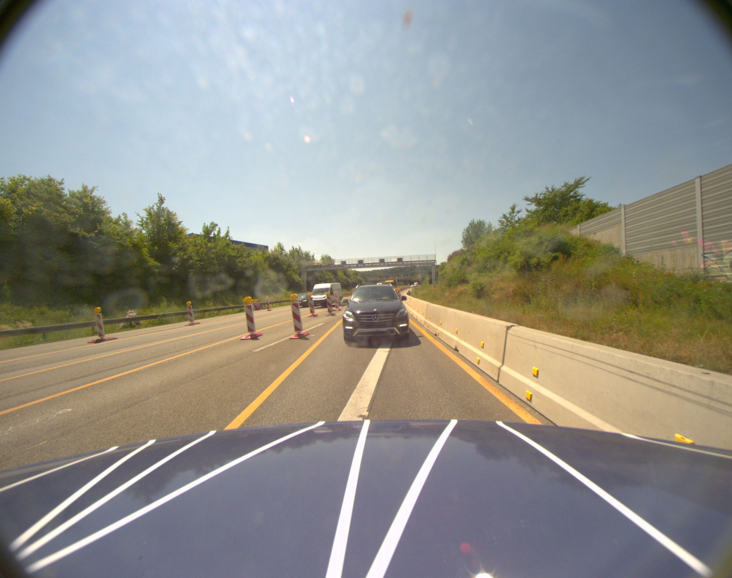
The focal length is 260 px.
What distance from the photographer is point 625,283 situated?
1088 centimetres

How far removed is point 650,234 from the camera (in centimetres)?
1355

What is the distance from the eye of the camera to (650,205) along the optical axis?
1347 centimetres

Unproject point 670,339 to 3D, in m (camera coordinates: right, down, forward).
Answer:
(7.24, 1.13, 6.14)

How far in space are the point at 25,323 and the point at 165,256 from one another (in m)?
14.5

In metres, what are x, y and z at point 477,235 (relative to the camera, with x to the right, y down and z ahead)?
(20.84, -10.57, 48.41)

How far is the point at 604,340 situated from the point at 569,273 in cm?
798

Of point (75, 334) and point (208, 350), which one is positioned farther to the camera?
point (75, 334)

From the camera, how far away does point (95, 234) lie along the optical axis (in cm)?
2081

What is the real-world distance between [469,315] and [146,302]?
26189 millimetres

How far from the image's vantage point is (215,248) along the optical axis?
107 feet

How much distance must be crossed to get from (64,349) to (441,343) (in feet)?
49.9

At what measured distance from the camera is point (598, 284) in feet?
36.6

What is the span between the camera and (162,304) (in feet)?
77.0

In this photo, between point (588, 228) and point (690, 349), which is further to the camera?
point (588, 228)

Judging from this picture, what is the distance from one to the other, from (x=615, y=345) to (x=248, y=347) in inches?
407

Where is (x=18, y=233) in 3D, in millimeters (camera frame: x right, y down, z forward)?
(-23862, -3955, 17556)

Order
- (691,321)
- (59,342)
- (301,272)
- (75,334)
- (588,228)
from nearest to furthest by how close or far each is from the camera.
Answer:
(691,321)
(59,342)
(75,334)
(588,228)
(301,272)

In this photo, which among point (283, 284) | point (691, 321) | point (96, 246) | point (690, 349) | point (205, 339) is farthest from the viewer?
point (283, 284)

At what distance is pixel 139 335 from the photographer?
1392 centimetres

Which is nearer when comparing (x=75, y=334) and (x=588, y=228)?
(x=75, y=334)

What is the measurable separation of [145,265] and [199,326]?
13.1 metres

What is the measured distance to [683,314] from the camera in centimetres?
810
